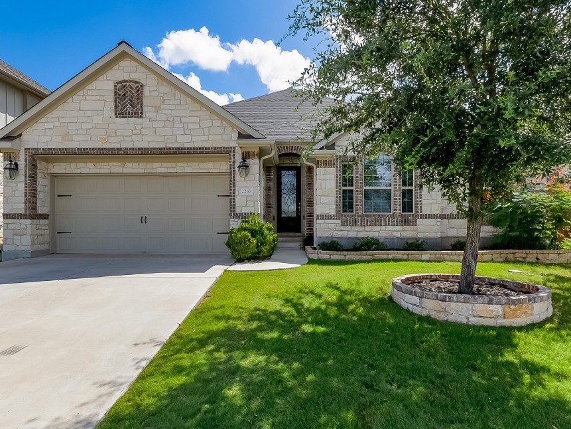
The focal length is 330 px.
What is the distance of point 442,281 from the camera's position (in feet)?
17.7

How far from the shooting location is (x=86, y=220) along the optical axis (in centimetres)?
971

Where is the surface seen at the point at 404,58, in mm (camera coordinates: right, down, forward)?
(1386, -1818, 3957)

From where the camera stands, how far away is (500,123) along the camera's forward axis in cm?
353

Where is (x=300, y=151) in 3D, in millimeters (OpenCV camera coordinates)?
(443, -1979, 10511)

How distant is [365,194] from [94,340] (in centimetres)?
804

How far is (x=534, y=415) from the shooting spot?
92.1 inches

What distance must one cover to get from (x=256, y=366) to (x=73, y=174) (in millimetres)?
9286

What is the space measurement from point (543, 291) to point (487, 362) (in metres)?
2.08

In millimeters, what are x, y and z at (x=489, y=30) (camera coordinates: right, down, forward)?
(2248, -2027, 3786)

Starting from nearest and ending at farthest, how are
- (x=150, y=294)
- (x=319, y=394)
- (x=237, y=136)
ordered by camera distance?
(x=319, y=394) < (x=150, y=294) < (x=237, y=136)

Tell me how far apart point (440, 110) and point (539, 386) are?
2811mm

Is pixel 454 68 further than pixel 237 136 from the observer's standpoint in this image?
No

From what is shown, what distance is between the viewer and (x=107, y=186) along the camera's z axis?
975cm

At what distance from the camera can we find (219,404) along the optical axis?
7.73 feet

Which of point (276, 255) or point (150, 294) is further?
point (276, 255)

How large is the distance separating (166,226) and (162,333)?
257 inches

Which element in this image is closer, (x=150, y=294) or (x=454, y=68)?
(x=454, y=68)

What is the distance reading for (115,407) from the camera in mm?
2344

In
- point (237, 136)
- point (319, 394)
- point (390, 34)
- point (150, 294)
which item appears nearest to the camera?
point (319, 394)

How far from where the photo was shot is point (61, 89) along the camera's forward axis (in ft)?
27.7

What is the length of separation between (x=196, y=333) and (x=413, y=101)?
3.79 meters

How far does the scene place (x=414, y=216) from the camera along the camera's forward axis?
9.87 metres
